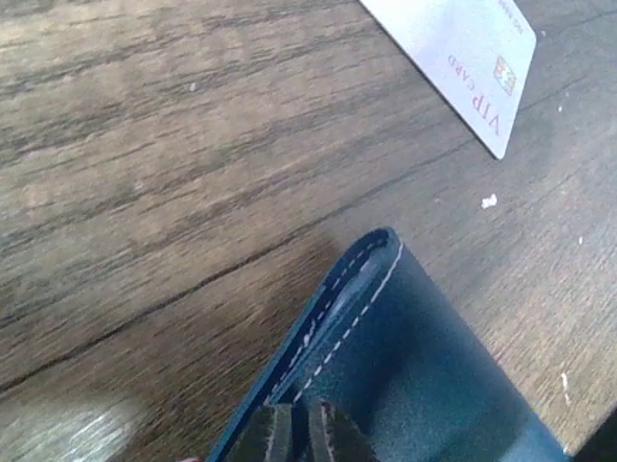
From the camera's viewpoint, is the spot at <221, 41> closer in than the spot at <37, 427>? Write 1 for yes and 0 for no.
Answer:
0
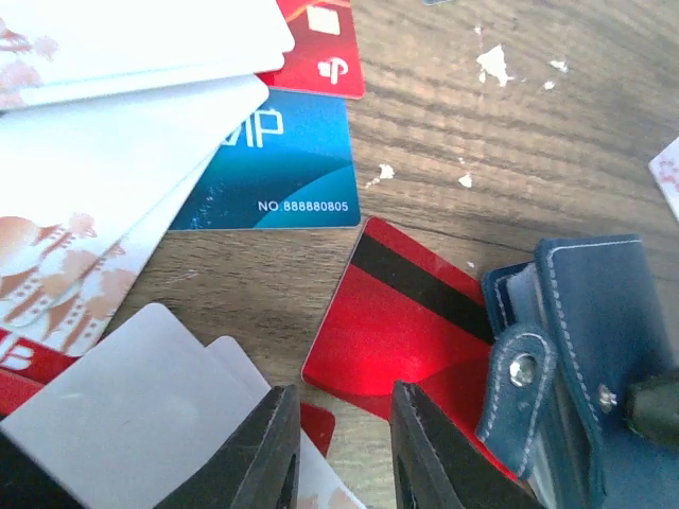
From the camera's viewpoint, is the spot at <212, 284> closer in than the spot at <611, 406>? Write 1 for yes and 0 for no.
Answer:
1
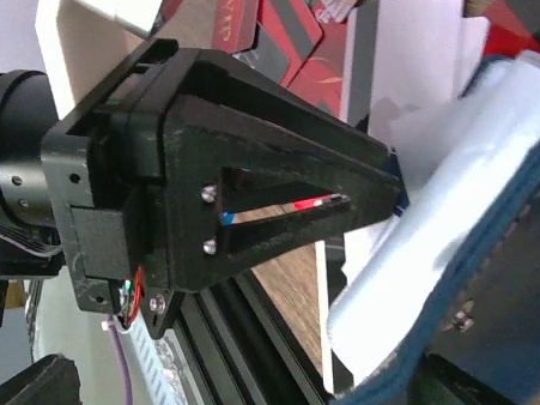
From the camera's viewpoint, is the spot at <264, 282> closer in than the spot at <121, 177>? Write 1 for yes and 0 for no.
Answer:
0
